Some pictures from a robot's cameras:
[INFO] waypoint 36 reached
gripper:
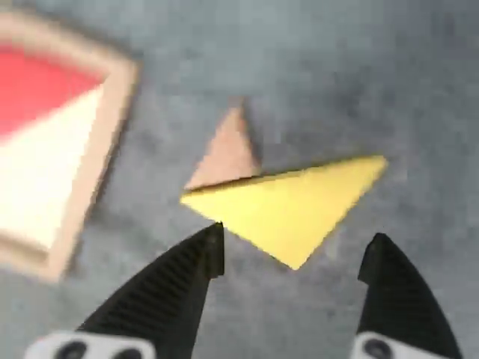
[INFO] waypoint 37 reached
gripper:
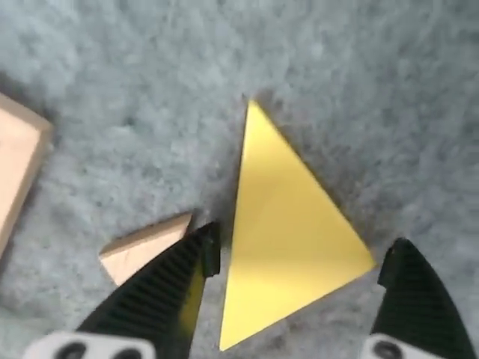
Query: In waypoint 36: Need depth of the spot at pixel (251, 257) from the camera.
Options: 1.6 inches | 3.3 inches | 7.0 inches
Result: 7.0 inches
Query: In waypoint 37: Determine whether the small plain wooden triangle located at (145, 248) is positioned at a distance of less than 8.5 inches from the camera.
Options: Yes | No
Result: Yes
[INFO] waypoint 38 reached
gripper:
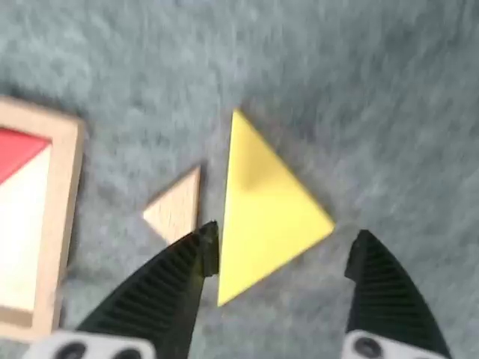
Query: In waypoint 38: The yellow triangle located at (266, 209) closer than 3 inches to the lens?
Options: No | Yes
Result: No
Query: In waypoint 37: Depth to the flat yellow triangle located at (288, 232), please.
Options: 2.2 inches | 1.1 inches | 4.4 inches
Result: 4.4 inches
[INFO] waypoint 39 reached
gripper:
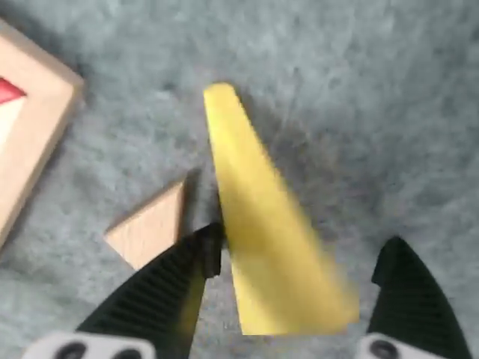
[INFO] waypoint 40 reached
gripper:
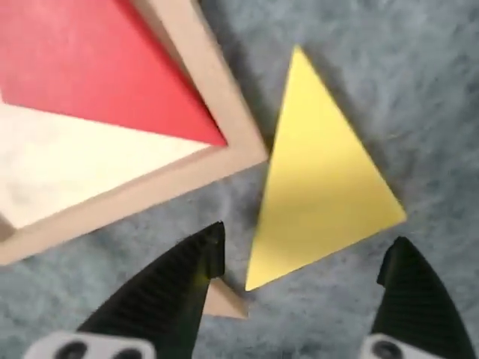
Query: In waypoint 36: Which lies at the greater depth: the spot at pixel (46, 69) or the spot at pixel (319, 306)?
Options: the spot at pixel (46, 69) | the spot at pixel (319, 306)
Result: the spot at pixel (319, 306)
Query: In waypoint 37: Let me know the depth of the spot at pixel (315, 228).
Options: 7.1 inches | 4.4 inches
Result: 4.4 inches
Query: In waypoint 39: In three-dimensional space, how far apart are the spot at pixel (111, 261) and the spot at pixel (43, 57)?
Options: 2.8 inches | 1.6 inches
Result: 2.8 inches
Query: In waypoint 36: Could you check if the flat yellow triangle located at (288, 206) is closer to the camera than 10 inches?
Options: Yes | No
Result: Yes
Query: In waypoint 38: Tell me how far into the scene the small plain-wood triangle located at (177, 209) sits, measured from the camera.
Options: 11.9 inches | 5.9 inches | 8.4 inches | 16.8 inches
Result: 5.9 inches
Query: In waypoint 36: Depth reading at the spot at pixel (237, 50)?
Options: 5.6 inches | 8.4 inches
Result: 5.6 inches
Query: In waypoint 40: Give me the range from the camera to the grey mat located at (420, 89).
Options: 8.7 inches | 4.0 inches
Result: 4.0 inches
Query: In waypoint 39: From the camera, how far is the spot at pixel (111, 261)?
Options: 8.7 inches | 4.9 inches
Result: 4.9 inches
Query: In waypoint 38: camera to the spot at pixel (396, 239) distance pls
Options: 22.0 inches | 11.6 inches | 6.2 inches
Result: 6.2 inches
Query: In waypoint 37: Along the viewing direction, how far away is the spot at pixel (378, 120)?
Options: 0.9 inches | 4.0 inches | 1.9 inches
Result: 4.0 inches
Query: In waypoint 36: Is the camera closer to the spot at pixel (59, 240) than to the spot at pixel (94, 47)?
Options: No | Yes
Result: No
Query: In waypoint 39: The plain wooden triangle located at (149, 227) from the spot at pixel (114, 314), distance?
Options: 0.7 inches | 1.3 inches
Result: 1.3 inches
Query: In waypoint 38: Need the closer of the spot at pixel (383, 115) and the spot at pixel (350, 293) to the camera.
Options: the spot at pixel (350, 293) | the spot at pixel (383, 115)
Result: the spot at pixel (383, 115)
